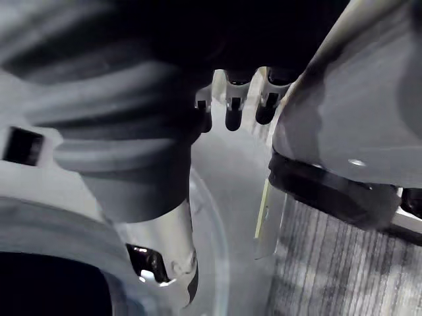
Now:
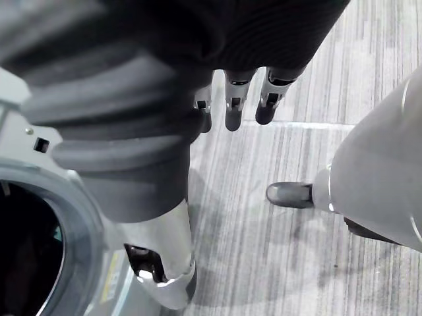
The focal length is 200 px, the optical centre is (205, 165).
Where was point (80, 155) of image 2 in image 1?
on the gripper
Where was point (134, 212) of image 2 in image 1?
on the gripper
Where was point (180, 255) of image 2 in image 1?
on the gripper
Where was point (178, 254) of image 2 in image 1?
on the gripper
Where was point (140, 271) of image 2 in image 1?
on the gripper
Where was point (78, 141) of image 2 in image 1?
on the gripper
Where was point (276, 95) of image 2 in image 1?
on the gripper
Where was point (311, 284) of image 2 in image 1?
out of view
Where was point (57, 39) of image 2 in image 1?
on the gripper
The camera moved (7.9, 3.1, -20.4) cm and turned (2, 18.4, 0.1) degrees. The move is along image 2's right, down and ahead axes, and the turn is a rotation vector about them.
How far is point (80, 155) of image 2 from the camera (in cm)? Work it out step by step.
Same point in image 1: it moves with the camera, so can't triangulate
Estimated depth: about 5.0 cm
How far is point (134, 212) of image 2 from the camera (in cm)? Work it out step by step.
Same point in image 1: it moves with the camera, so can't triangulate
Estimated depth: about 5.6 cm
